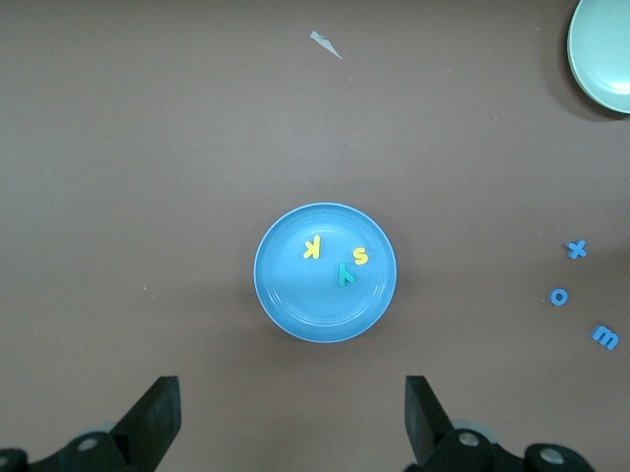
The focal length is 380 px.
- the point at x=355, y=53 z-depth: 52 cm
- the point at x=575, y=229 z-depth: 55 cm
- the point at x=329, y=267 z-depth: 55 cm
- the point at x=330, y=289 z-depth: 55 cm
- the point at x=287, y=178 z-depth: 54 cm
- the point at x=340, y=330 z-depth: 54 cm
